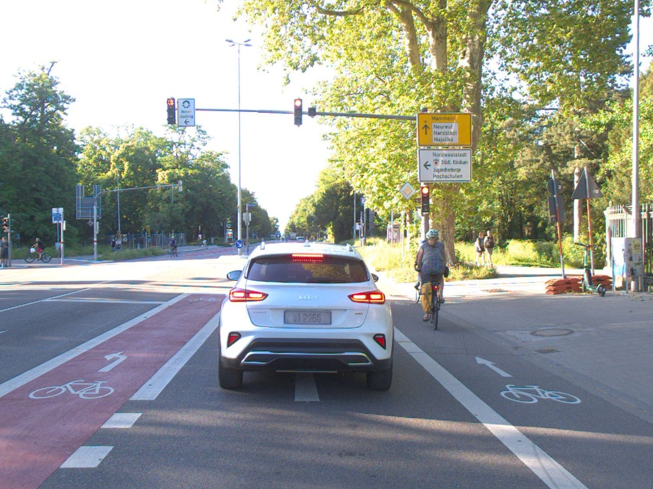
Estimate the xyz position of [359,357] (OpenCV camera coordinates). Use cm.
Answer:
(32, 103, 674)

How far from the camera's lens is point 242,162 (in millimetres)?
48832

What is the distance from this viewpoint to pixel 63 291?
20265 millimetres

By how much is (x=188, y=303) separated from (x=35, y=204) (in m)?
51.7

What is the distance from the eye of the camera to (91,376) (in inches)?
308

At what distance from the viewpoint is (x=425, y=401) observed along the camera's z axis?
6.92m

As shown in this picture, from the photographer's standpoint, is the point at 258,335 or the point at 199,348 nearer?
the point at 258,335

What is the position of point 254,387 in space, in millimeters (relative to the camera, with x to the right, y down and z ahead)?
(-728, 1387, 7137)

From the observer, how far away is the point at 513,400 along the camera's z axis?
22.9 feet

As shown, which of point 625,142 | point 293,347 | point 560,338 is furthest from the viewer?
point 625,142

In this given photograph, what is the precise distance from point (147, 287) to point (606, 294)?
13.1m

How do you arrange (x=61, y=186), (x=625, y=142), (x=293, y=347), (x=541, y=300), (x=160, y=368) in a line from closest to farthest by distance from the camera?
(x=293, y=347) → (x=160, y=368) → (x=541, y=300) → (x=625, y=142) → (x=61, y=186)

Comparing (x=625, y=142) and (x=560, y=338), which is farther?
(x=625, y=142)

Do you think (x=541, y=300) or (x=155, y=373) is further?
(x=541, y=300)

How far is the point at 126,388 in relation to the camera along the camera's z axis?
7.27 m

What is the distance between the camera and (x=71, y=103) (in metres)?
62.8

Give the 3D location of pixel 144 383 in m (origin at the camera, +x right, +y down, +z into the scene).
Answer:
(-1.96, 1.43, 7.53)

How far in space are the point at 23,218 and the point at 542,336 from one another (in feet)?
189

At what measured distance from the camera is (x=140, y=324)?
12.6 metres

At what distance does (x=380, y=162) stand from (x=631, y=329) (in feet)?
48.8

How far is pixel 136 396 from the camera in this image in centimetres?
688

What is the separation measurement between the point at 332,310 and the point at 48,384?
319cm

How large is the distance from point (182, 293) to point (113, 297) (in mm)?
2190
